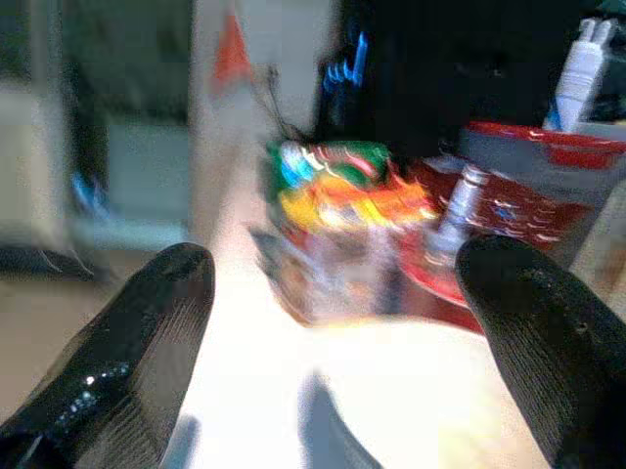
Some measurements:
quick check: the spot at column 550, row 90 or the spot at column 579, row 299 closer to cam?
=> The spot at column 579, row 299
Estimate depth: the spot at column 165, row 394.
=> 0.070 meters
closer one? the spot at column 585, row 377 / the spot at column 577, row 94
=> The spot at column 585, row 377
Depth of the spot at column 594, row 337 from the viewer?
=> 0.062 meters
